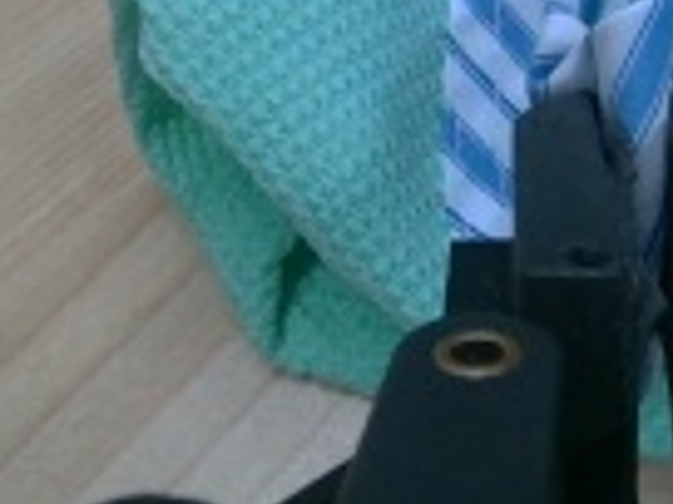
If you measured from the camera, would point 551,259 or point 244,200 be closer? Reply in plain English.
Point 551,259 is in front.

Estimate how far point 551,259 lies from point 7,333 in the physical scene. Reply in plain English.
About 104 mm, straight-line.

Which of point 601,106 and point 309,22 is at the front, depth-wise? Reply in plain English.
Point 601,106.

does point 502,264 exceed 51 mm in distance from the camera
yep

